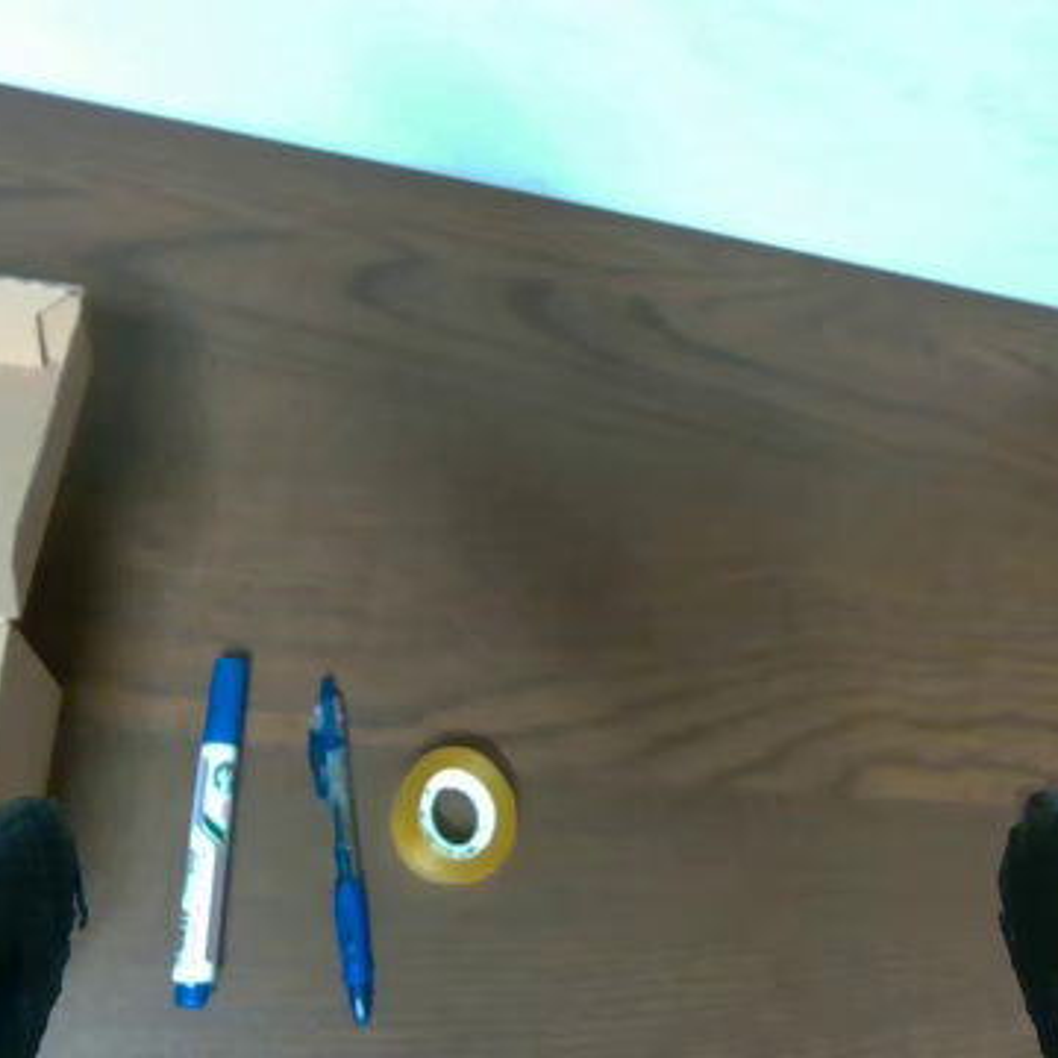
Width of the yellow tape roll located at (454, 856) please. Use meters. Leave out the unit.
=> 0.054
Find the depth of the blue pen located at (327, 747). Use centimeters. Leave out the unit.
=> 42.7
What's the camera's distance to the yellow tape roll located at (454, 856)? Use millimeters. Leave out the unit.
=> 410
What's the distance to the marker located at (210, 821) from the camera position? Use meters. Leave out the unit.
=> 0.395
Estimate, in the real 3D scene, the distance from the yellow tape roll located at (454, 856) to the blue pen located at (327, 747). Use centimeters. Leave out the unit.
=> 7.4
